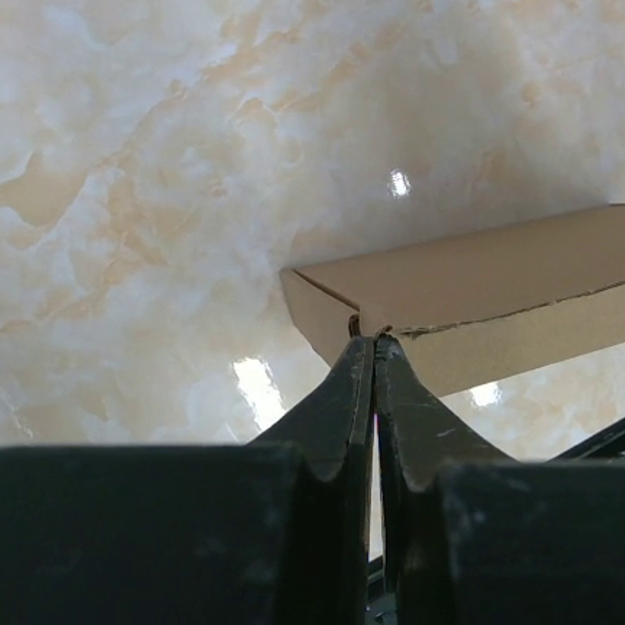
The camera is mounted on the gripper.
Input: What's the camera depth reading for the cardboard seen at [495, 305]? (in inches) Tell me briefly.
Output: Roughly 6.3 in.
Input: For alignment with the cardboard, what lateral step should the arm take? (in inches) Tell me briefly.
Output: 1.3 in right, roughly.
